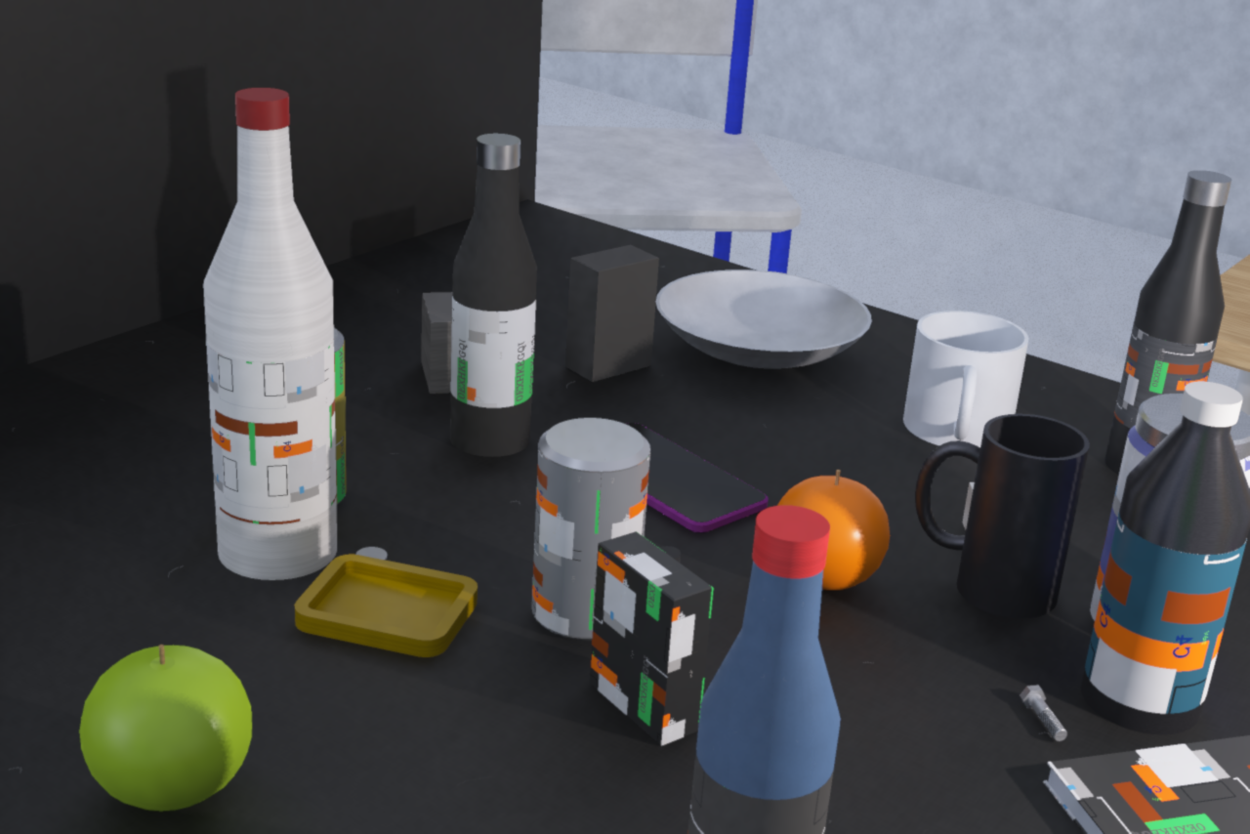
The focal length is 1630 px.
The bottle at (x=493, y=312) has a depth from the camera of 115.1cm.
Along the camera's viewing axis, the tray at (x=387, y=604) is 100.7cm out.
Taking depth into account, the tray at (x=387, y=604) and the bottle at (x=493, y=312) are 24.5cm apart.
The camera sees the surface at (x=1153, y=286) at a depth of 118.2cm.
